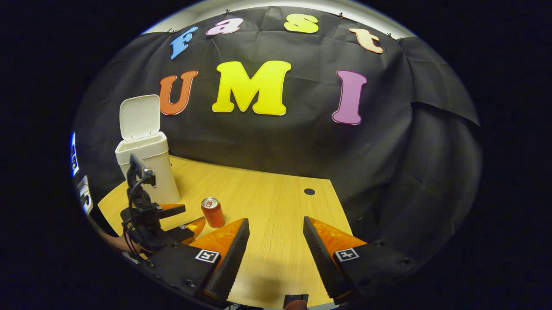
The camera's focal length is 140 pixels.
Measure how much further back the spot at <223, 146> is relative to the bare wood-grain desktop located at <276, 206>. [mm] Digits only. 162
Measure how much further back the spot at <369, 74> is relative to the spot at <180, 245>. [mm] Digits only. 397
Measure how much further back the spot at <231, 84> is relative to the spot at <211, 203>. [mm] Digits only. 189
